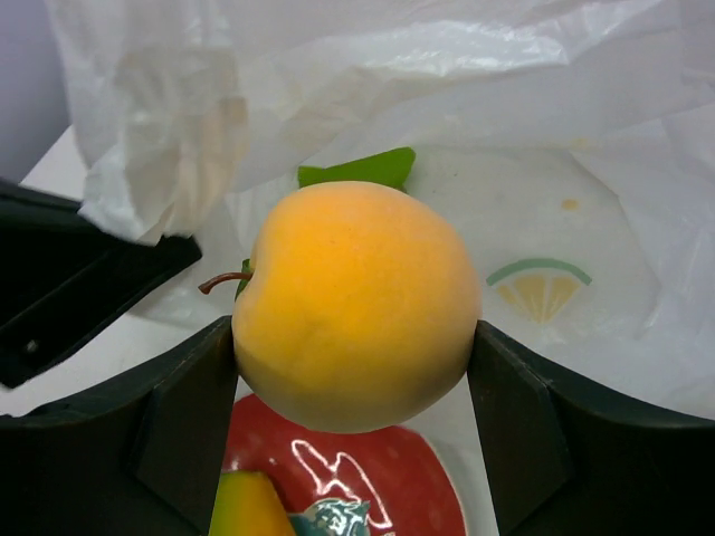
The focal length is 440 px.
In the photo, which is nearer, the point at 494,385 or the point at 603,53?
the point at 494,385

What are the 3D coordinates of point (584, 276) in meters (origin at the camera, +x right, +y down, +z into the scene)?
(0.165, 0.007, 0.312)

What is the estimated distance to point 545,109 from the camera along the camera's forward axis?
0.35 metres

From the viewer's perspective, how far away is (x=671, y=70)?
0.34m

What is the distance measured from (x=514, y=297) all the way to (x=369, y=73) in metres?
0.20

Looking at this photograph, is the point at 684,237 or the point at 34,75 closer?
the point at 684,237

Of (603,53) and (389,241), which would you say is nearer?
(389,241)

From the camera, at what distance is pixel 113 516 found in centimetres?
7.1

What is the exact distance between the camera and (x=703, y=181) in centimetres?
30.8

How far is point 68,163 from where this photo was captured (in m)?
0.49

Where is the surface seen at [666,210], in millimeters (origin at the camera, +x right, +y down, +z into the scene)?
(224, -40, 311)

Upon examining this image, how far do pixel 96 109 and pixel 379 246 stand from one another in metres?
0.10

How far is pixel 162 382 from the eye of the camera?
8.9 cm

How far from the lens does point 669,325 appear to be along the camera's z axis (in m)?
0.29

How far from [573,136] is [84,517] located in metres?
0.38

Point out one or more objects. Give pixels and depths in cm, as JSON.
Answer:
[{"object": "plate", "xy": [380, 491], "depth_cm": 28.7}, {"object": "bag", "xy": [469, 78], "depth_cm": 19.8}, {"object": "round fruit", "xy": [355, 279], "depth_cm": 11.9}, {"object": "mango", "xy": [248, 508], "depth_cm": 26.4}]

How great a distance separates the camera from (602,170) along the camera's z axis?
332 millimetres

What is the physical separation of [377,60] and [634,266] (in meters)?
0.23
